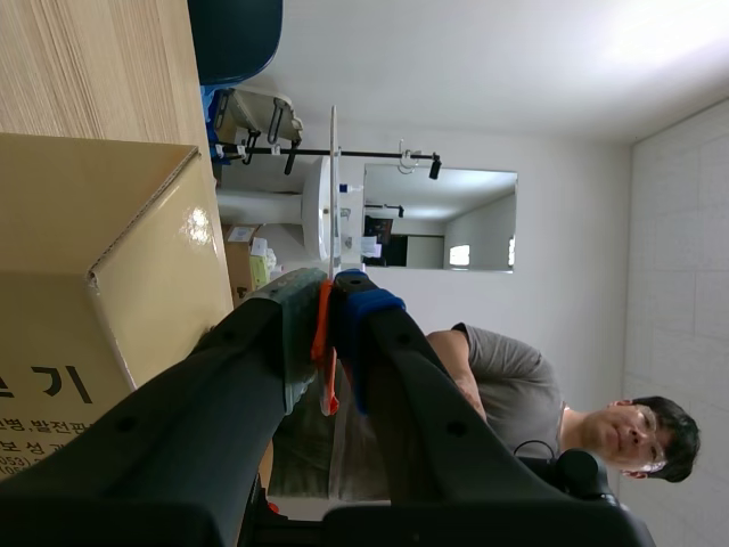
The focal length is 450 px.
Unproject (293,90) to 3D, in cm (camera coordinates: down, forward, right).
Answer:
(-83.7, 206.4, -36.2)

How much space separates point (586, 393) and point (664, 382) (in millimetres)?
429

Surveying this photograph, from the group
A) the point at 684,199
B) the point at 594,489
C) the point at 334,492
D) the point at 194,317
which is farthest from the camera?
the point at 684,199

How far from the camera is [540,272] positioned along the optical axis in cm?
248.9

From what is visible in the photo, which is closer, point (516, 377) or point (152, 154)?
point (152, 154)

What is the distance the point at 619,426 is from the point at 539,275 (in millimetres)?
1593

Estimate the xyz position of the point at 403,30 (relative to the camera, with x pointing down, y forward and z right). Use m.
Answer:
(-0.841, 1.547, 0.114)

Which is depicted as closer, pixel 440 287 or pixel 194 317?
pixel 194 317

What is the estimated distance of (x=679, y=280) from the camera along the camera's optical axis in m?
2.077

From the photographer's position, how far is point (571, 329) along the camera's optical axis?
248.7cm

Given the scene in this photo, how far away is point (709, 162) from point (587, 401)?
1.366m

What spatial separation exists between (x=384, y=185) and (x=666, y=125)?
1.492 m

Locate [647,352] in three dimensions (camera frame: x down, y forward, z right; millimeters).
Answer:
(426, 2288, 1434)

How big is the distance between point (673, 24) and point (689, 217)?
962mm

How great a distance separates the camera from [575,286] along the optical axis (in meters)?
2.480

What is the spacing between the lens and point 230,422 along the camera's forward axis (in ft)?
0.255

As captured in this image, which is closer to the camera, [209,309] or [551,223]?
[209,309]

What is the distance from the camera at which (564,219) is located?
97.31 inches

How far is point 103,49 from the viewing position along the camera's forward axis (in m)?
0.294

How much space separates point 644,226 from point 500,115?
3.203 ft

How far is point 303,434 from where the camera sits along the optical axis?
1036 millimetres

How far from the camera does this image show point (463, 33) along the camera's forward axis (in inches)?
60.95

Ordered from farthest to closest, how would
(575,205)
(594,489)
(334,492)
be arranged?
(575,205) > (334,492) > (594,489)
